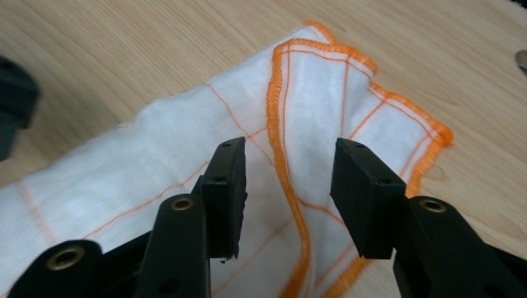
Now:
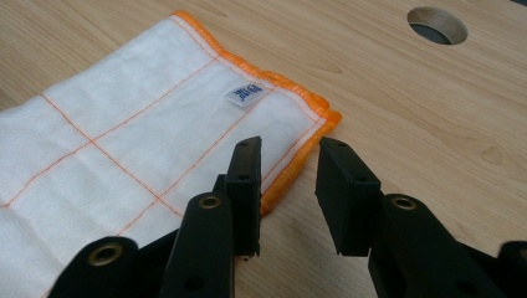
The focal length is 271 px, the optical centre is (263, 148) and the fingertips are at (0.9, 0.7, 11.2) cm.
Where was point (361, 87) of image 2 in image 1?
[476, 122]
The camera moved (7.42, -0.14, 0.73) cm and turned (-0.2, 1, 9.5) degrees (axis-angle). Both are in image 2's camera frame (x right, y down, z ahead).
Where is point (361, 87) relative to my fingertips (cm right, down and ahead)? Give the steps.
Match in image 1: (476, 122)
Lens distortion: small
With the camera's turn undone = (476, 122) rotated by (0.2, -1, -9.5) degrees = (461, 87)
Disparity in x = 461 − 361 = 100 px
Pixels from centre = 461 − 263 = 198 px
Depth = (focal length × move right − pixels from centre × move ahead) ÷ disparity = (271 × 7.42 − 198 × 0.73) ÷ 100 = (2010.82 − 144.54) ÷ 100 = 1866.28 ÷ 100 = 18.7 cm
Right of the camera = (x − centre x) × depth ÷ focal length = (361 − 263) × 18.7 ÷ 271 = 6.8 cm
Down from the camera = (y − centre y) × depth ÷ focal length = (87 − 148) × 18.7 ÷ 271 = -4.2 cm
Offset = (right, down, depth) − fingertips = (6.8, -4.2, 18.7) − (0.9, 0.7, 11.2) = (5.9, -4.9, 7.5) cm
Would closing now pinch that exact spot? no
